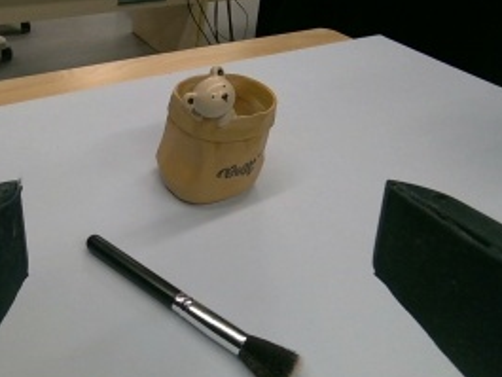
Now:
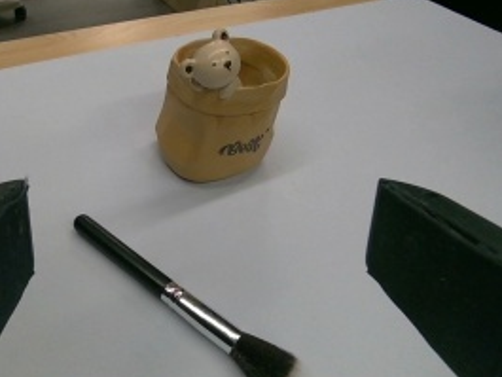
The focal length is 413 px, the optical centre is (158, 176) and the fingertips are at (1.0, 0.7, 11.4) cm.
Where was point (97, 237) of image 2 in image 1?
[109, 255]
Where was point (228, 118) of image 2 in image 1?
[225, 144]
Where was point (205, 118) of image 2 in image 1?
[204, 144]
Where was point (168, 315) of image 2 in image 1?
[178, 322]
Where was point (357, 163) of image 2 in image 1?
[342, 184]
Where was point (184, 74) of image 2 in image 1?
[186, 105]
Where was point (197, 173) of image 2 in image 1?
[198, 195]
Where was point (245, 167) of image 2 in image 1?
[240, 189]
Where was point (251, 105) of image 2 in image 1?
[244, 132]
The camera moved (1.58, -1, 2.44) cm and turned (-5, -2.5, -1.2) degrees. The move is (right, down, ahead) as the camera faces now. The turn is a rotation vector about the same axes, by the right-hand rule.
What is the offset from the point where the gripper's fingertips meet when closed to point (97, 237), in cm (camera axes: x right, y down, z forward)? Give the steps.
Same point in image 1: (109, 255)
Lens distortion: small
Corrected for the turn = (109, 255) rotated by (5, 2.5, 1.2) degrees = (126, 217)
Shift in x = 126 - 97 = 29 px
Pixels from centre = 126 - 158 = -32 px
Depth = (focal length * move right - pixels from centre * move ahead) / shift = (413 * 1.58 - (-32) * 2.44) / 29 = (652.54 - (-78.08)) / 29 = 730.62 / 29 = 25.2 cm
Right of the camera = (x - centre x) * depth / focal length = (97 - 158) * 25.2 / 413 = -3.7 cm
Down from the camera = (y - centre y) * depth / focal length = (237 - 176) * 25.2 / 413 = 3.7 cm
From the fingertips = (right, down, depth) - fingertips = (-3.7, 3.7, 25.2) - (1.0, 0.7, 11.4) = (-4.7, 3.0, 13.8) cm
Would the fingertips close on that exact spot? no
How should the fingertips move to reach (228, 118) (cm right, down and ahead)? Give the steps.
Same point in image 1: (225, 144)
Lens distortion: small, but there's too little parallax to triangulate reliably
Depth by eye: about 25.5 cm
Right of the camera = (x - centre x) * depth / focal length = (228 - 158) * 25.5 / 413 = 4.3 cm
Down from the camera = (y - centre y) * depth / focal length = (118 - 176) * 25.5 / 413 = -3.6 cm
From the fingertips = (right, down, depth) - fingertips = (4.3, -3.6, 25.5) - (1.0, 0.7, 11.4) = (3.3, -4.3, 14.1) cm
Would the fingertips close on that exact spot? no
